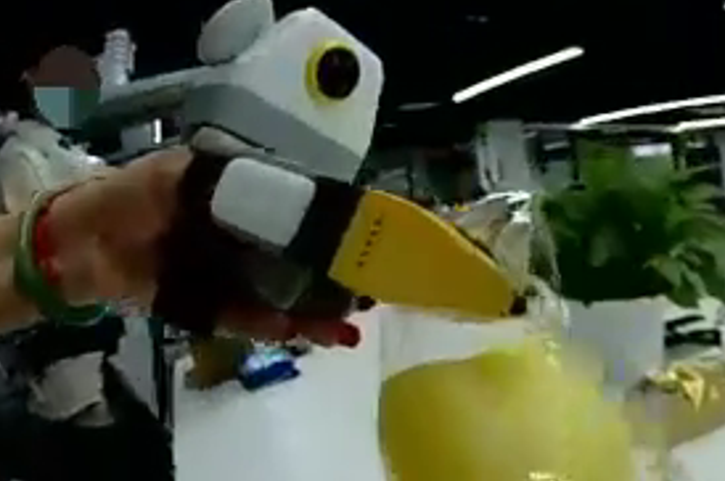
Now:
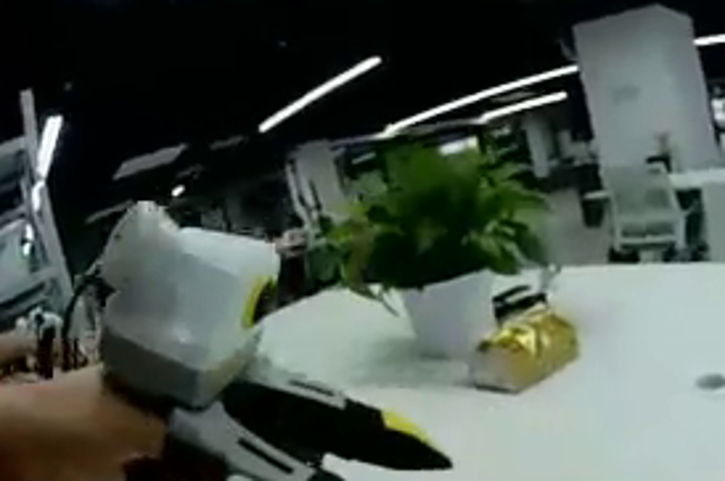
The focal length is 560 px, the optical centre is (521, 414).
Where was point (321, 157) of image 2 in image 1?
[512, 137]
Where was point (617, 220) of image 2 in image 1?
out of view
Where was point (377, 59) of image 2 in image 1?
[578, 50]
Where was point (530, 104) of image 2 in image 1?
out of view
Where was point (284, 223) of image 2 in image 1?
[466, 193]
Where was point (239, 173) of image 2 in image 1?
[428, 137]
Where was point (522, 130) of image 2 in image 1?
[716, 146]
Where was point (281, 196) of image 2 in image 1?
[468, 166]
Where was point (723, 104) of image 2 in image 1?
out of view
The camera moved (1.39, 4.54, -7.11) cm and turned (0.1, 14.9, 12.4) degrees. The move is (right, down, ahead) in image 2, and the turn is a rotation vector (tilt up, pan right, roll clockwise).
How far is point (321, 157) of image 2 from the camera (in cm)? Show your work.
In image 1: (512, 137)
Lens distortion: too large to triangulate
Depth by eye ≈ 508.1 cm
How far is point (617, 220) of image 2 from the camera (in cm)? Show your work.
In image 1: out of view, so can't triangulate
Depth by eye ≈ 359.7 cm
